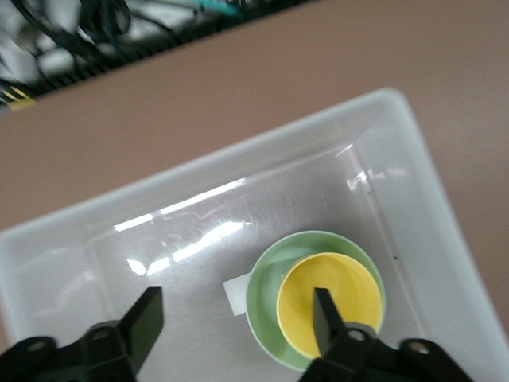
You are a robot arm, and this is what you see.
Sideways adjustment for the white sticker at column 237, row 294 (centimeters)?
1.0 to the left
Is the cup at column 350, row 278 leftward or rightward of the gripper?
right
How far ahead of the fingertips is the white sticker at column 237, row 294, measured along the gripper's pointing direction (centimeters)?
14.5
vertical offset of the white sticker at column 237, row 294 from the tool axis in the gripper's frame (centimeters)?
5.2 down
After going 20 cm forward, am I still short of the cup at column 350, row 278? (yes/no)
No.
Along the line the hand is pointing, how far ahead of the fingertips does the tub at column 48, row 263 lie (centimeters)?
10.4
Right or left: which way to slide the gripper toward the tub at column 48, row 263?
left
